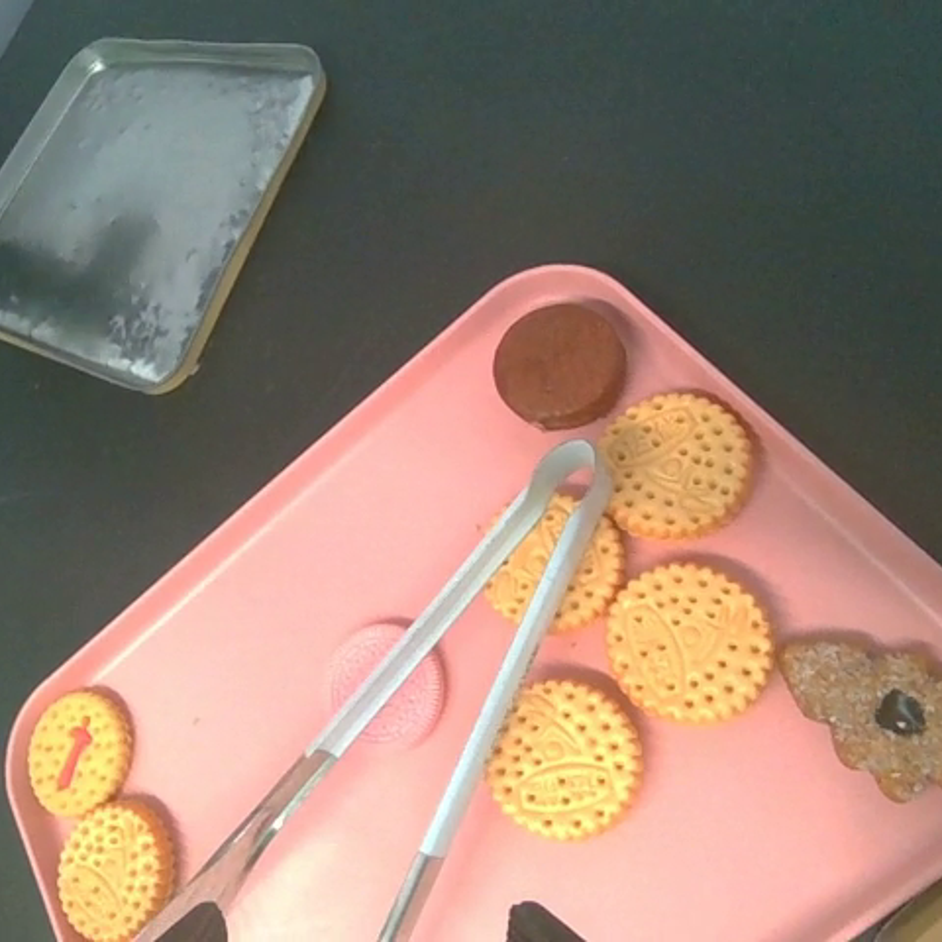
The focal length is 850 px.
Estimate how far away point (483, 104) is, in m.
0.362
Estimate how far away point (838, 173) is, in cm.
28.6
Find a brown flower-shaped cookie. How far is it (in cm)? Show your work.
Position in the image: (919, 734)
Endpoints: (865, 770), (918, 656)
Apparent size = √((918 - 865)² + (770 - 656)²) = 126 px
Actual size ≈ 3.4 cm
Distance from the camera = focal length × actual size / apparent size = 850 × 3.4 / 126 = 22.9 cm
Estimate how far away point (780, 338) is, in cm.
27.8
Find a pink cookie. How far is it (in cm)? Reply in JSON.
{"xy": [405, 721], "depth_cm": 28.4}
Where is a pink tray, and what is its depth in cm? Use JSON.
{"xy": [762, 848], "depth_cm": 23.2}
